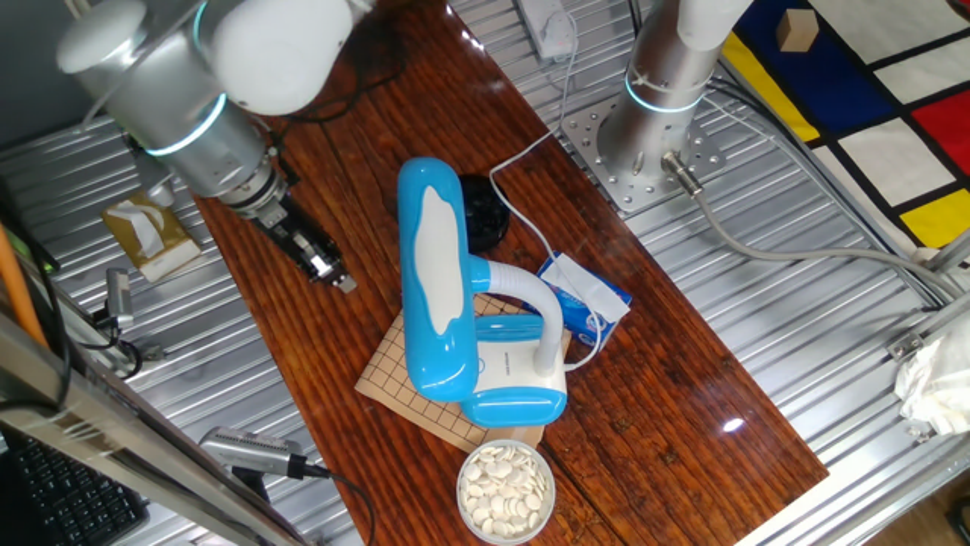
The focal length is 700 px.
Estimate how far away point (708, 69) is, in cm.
101.1
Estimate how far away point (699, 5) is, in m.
0.882
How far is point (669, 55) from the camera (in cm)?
98.4
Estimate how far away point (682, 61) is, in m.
0.984
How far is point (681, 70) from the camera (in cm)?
99.9
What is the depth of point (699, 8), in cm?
88.6
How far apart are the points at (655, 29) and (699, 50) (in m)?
0.068
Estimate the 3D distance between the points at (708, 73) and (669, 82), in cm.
6.0
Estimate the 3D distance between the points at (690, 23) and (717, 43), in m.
0.076
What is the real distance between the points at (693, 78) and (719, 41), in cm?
6.4
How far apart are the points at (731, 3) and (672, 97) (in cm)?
17.4
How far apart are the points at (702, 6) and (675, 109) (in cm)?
20.7
